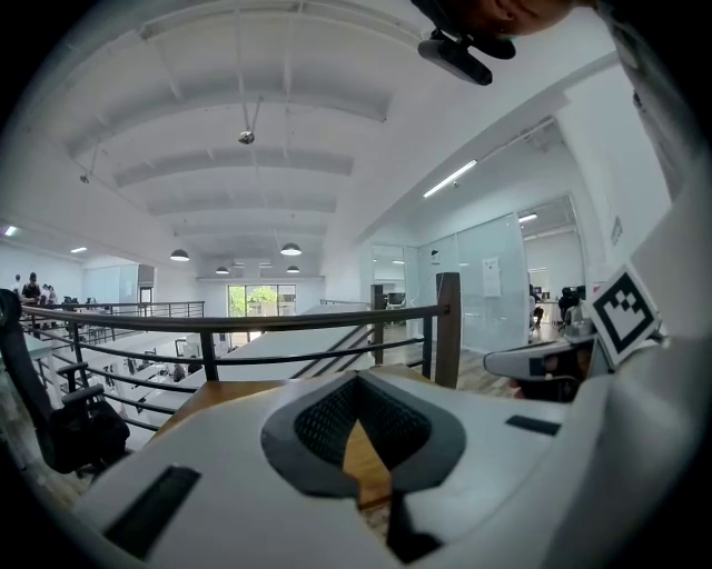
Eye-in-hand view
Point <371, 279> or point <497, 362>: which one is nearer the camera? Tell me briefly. Looks like point <497, 362>.
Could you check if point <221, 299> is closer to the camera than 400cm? No
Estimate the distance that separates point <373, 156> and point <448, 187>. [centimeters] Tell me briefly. Straight line: 171cm.
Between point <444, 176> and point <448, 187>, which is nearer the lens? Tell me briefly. Point <444, 176>, it seems.
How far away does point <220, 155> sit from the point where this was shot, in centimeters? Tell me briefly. Estimated at 232cm.
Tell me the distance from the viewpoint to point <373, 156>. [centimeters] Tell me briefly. 237cm, roughly.
